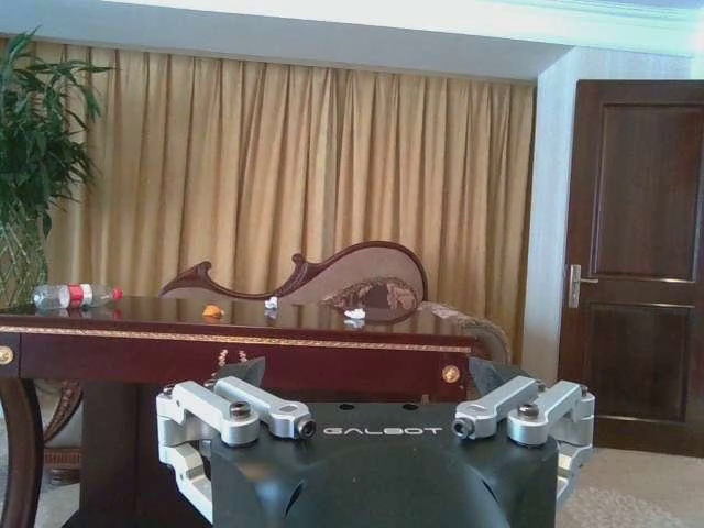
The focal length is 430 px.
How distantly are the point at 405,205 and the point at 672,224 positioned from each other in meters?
1.641

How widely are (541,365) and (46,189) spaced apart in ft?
9.855

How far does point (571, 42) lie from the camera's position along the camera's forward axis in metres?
2.446

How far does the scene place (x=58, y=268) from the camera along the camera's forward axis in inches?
118.84

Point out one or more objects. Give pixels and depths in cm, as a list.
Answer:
- scrap (211, 311): 114.2 cm
- table (221, 342): 103.7 cm
- bottle (76, 295): 111.7 cm

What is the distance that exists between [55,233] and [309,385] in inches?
110.96

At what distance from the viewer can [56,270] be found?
301.2cm

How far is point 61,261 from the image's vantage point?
9.902 feet

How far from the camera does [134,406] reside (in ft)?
4.686

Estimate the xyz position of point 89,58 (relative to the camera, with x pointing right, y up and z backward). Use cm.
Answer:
(-181.3, 146.6, -299.7)

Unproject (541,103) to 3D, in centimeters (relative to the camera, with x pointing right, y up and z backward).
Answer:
(127.2, 106.8, -279.7)

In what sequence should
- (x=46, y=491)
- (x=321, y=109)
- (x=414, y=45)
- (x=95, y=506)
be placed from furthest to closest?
(x=321, y=109)
(x=414, y=45)
(x=46, y=491)
(x=95, y=506)

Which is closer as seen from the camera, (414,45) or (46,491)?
(46,491)

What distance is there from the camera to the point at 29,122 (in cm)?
229.2

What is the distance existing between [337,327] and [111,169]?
2678mm

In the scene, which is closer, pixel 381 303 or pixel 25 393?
pixel 25 393

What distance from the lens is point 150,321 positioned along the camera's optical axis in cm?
103.5

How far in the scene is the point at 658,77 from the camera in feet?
8.175
